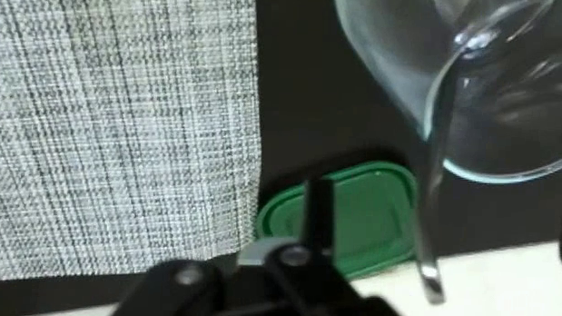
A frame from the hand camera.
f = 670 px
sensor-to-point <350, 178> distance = 35.3 centimetres
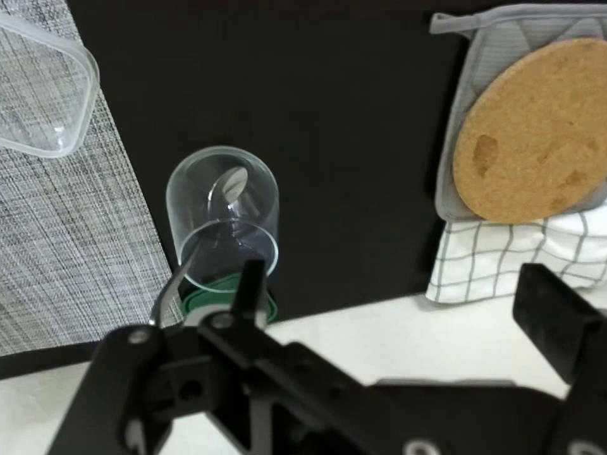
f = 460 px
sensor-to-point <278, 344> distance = 10.0 centimetres
